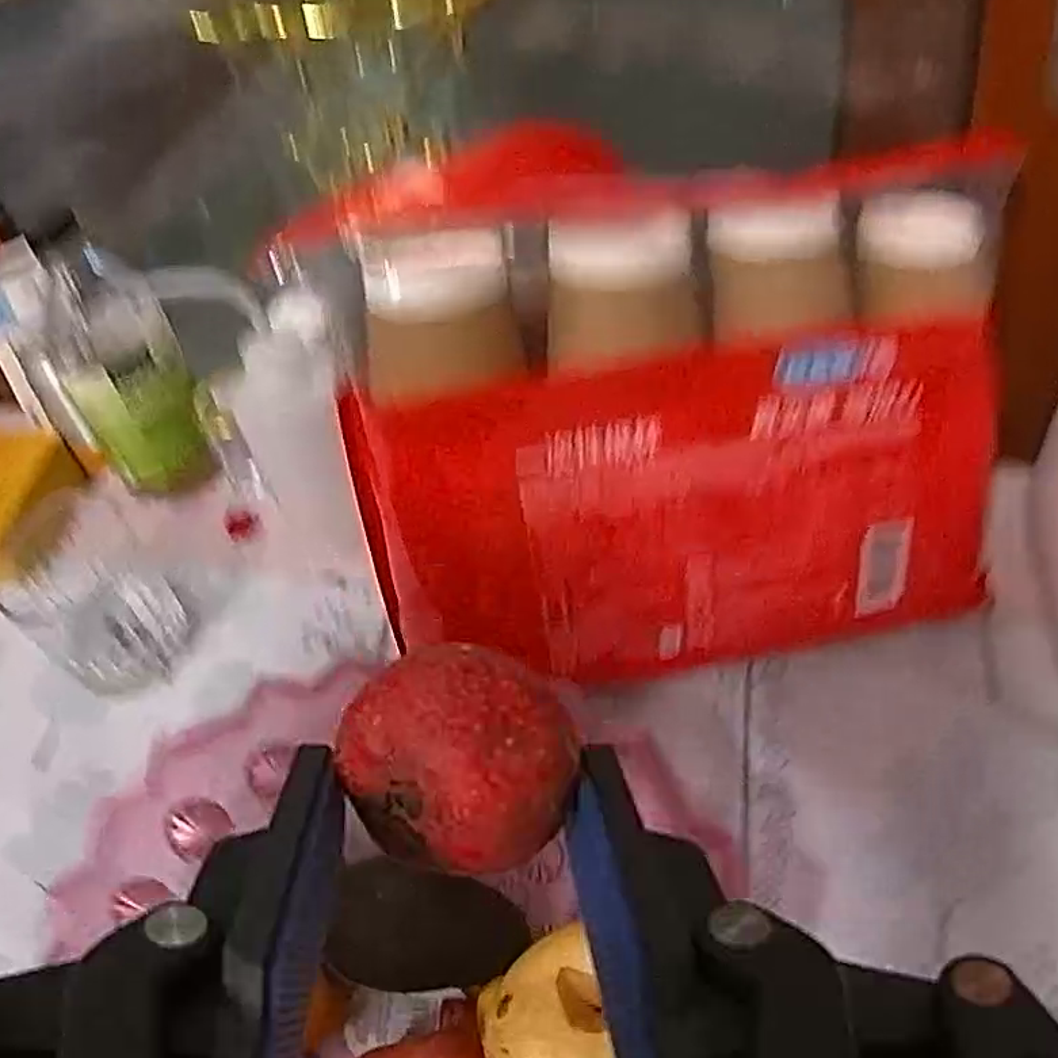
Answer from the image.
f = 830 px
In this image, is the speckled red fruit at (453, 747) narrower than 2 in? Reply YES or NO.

YES

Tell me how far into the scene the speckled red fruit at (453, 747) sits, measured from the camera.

Approximately 4.1 in

